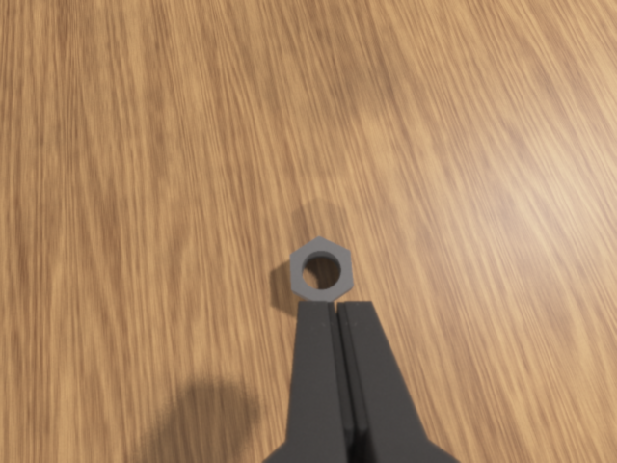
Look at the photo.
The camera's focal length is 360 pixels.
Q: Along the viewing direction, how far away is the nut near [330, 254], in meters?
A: 0.155 m
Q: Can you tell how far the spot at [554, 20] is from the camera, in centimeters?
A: 20.1 cm
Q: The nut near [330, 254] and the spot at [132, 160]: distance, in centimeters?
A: 11.1 cm
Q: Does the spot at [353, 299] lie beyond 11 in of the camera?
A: no
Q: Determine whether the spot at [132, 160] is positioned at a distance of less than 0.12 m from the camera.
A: no
